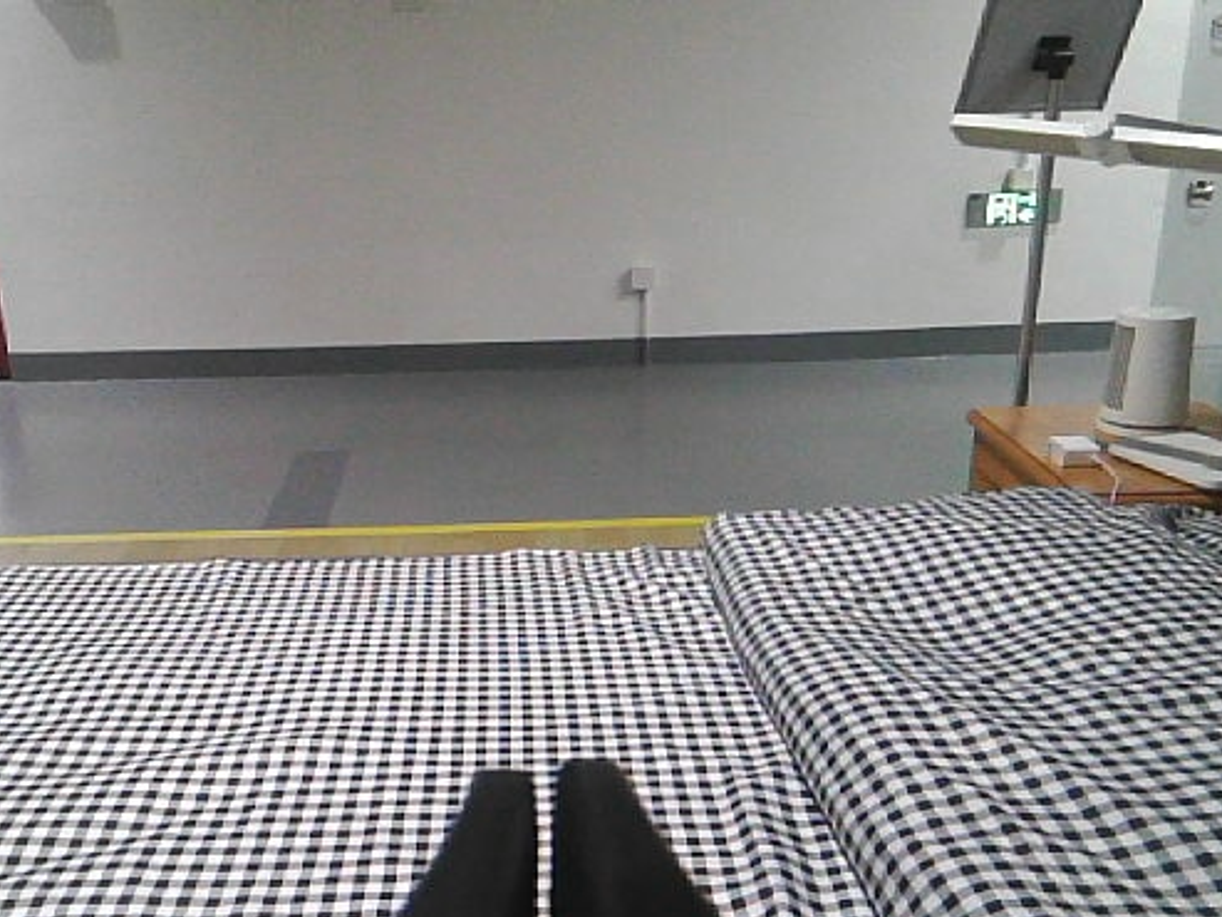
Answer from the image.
1. From end to end, how long is the white cylinder near (1153, 340)?
approx. 0.6 ft
2. What's the depth of the white cylinder near (1153, 340) in this frame?
approx. 6.0 ft
